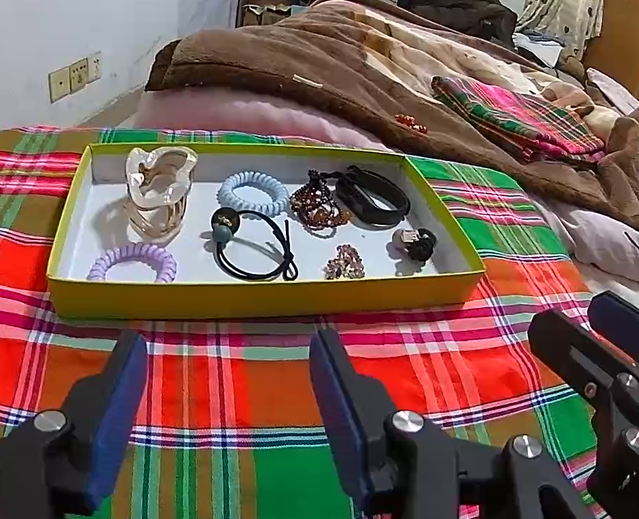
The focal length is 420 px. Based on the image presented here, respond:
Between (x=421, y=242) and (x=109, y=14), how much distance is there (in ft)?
4.190

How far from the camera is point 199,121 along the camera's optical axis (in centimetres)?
50.8

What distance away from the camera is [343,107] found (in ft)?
1.698

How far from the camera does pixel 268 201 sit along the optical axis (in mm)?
330

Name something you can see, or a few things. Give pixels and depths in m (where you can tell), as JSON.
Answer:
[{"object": "light blue coil tie", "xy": [254, 192]}, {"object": "beaded bracelet", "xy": [318, 203]}, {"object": "shallow yellow-green tray", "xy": [267, 297], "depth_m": 0.231}, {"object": "black band", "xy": [371, 195]}, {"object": "purple coil tie", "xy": [133, 264]}, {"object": "folded plaid cloth", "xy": [520, 119]}]

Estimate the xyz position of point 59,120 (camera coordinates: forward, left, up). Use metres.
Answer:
(1.016, 0.746, 0.409)

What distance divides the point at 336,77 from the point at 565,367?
0.543 metres

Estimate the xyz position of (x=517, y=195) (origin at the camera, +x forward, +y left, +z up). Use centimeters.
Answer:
(44.7, -23.3, 6.8)

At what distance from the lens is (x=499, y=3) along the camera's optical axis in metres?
1.973

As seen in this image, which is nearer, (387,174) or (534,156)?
(387,174)

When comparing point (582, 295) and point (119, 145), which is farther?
point (582, 295)

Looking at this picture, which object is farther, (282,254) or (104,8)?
(104,8)

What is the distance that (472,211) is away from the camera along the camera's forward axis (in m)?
0.393

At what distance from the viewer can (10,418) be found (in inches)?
6.02

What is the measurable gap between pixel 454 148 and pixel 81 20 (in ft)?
3.540

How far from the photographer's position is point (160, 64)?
0.513 meters

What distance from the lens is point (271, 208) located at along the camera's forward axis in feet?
1.021
